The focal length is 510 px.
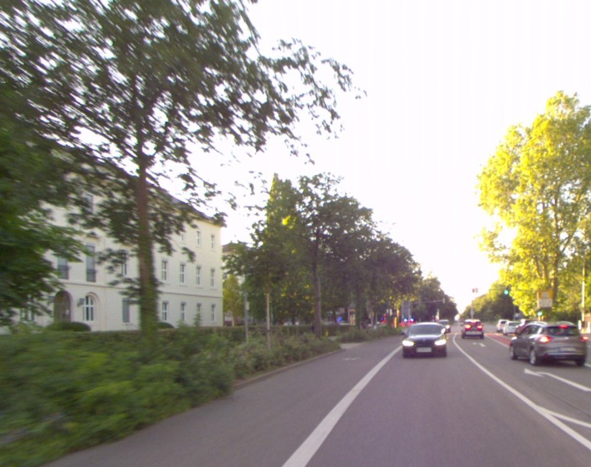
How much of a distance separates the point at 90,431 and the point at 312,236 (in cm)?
1880

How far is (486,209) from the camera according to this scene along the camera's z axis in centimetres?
6448

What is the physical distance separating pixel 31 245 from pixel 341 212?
43.4 feet

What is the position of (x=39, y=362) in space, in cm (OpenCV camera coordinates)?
(-346, 186, 793)

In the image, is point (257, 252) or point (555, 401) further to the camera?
point (257, 252)

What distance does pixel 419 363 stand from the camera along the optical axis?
59.0 feet

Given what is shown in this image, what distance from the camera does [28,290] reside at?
63.4 ft

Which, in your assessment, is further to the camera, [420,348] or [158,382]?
[420,348]

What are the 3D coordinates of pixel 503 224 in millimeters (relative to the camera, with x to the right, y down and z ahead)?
(26816, -1504, 63104)

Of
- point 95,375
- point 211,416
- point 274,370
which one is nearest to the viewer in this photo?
point 95,375

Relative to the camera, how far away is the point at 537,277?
60.7 m

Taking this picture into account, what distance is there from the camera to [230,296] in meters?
72.6

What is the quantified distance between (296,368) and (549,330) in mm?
9052

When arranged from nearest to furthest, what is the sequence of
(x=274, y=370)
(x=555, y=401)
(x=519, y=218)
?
(x=555, y=401) → (x=274, y=370) → (x=519, y=218)

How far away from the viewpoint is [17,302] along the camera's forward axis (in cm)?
1576

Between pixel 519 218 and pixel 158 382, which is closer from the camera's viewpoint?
pixel 158 382

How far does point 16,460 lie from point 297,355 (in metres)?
14.7

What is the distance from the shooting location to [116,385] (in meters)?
9.10

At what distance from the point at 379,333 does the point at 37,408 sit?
4216 cm

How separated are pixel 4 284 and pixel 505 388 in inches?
560

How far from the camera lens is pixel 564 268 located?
5814cm

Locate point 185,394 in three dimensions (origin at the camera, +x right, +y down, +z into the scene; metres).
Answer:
(-2.12, 3.24, 10.63)

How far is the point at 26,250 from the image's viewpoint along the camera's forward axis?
1640 centimetres
